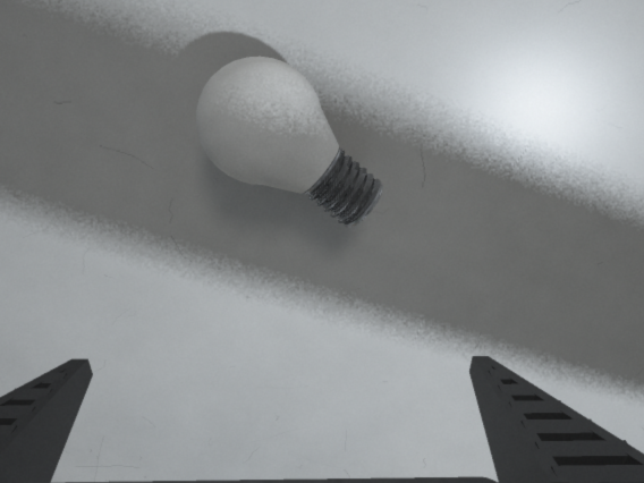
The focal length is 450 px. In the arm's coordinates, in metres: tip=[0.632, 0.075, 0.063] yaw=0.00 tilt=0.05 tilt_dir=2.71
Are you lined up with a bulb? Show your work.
Bulb: pixel (280, 137)
Spot straight below the gripper: (308, 200)
Gap right in the picture ≈ -0.006 m
Gap up in the picture ≈ 0.046 m
Picture right, in the arm's axes = (cos(yaw), sin(yaw)) = (cos(0.00), sin(0.00)) = (1.000, 0.000)
Picture up, in the arm's axes = (-sin(yaw), cos(yaw)) = (0.000, 1.000)
Move = gap right × picture right + gap up × picture up = -0.006 × (1.000, 0.000) + 0.046 × (0.000, 1.000) = (-0.006, 0.046) m
New position = tip + move = (0.632, 0.075) + (-0.006, 0.046) = (0.626, 0.121) m
Length of the move = √((-0.006)² + 0.046²) = 0.046 m
Lined up (within 0.02 m)? 0.046 ≥ 0.02, so no
